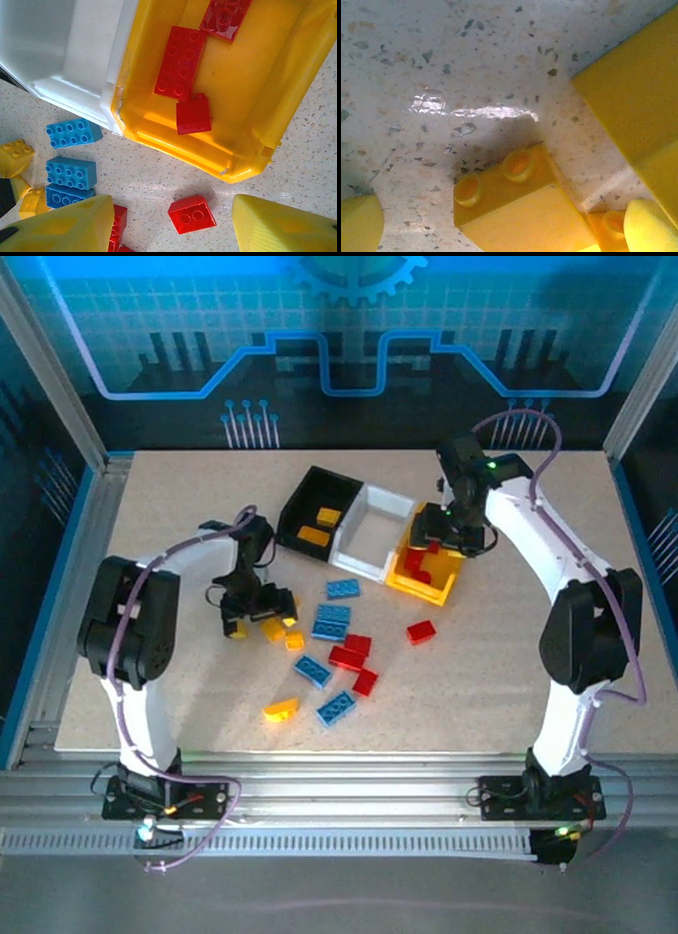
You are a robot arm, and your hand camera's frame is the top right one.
So is the bigger yellow brick at pixel (664, 107) left of the fingers, or right of them? Answer in a sentence. Pretty sure it's right.
In the wrist-mounted camera's frame, is an up or a down shift needed to point at the bigger yellow brick at pixel (664, 107)? Tell me briefly. Up, toward the bigger yellow brick at pixel (664, 107).
How much do the fingers need to go left or right to get in line with the small yellow brick at pixel (517, 214)? Reply in plain English. Roughly 4 millimetres right for the small yellow brick at pixel (517, 214).
